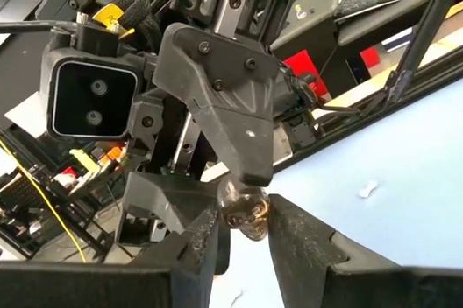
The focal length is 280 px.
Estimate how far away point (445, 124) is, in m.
0.36
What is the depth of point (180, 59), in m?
0.12
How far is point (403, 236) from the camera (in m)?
0.28
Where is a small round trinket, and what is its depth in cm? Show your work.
Location: (244, 213)
Edges: (218, 200), (267, 217)
Size in pixels = √((267 - 218)² + (217 - 200)²) = 52 px
Actual size ≈ 1.8 cm
Depth = focal length × actual size / size in pixels = 280 × 1.8 / 52 = 9.7 cm
